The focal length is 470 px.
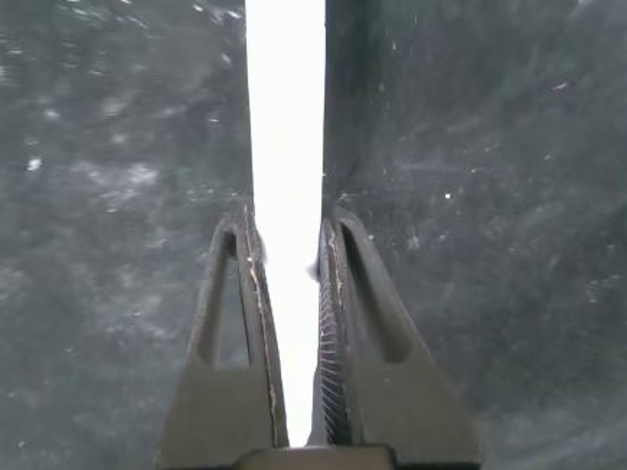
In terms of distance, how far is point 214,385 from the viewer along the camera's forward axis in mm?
76

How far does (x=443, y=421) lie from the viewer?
76mm

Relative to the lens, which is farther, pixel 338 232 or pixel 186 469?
pixel 338 232

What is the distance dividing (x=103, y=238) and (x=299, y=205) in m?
0.079

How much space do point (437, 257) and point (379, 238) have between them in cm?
2.2

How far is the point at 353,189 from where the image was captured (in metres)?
0.154

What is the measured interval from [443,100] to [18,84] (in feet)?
0.420

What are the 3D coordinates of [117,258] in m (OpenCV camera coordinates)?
(-0.067, 0.008, 0.151)

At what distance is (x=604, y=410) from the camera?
203 mm

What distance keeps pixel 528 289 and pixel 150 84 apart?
0.479 ft

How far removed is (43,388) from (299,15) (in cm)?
16.1

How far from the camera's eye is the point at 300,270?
11.3cm

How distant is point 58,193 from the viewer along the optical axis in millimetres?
140

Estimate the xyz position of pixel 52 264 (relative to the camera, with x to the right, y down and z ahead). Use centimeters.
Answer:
(-8.9, 1.0, 14.8)

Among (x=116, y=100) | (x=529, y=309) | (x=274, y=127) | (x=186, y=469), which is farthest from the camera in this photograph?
(x=529, y=309)

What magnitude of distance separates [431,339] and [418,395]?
0.105m

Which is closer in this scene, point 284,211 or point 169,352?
point 284,211

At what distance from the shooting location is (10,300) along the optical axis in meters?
0.151

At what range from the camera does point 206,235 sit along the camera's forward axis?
0.153 m

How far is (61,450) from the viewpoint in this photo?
0.176 m

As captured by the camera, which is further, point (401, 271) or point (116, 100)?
point (401, 271)

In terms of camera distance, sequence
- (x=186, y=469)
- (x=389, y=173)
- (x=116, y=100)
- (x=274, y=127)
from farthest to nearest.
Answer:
(x=389, y=173) → (x=116, y=100) → (x=274, y=127) → (x=186, y=469)

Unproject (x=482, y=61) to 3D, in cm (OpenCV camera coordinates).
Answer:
(4.9, -5.1, 14.6)
